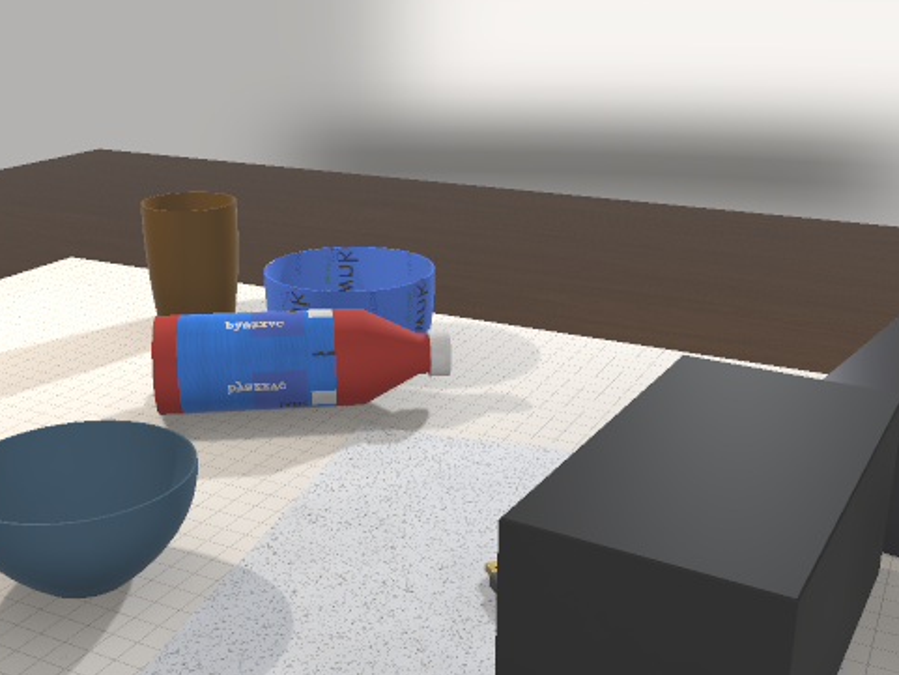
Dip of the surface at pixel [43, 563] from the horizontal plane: 68 degrees
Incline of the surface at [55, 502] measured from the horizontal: 53 degrees
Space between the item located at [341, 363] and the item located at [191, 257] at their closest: 12.5 centimeters
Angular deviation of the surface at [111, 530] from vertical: 7 degrees
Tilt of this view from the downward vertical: 71 degrees
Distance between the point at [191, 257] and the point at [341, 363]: 21.3 centimeters
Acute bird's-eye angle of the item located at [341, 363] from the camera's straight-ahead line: 81 degrees
